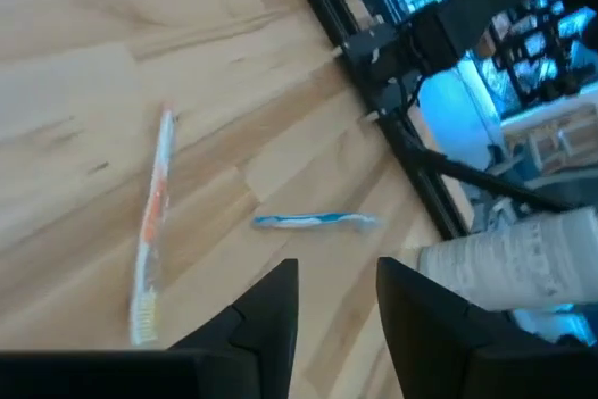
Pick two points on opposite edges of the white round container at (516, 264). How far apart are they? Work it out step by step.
True span ≈ 9.8 cm
Edges: (503, 228), (515, 308)
Span in pixels = sqrt((515 - 503)^2 + (308 - 228)^2) = 81 px
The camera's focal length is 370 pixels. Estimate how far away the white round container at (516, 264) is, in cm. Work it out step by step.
Depth = focal length * true span / span in pixels = 370 * 9.8 / 81 = 44.8 cm
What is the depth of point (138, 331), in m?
0.227
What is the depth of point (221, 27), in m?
0.377
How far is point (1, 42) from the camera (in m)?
0.228
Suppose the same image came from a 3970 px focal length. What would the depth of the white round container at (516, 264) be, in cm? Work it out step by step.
Depth = focal length * true span / span in pixels = 3970 * 9.8 / 81 = 480.3 cm
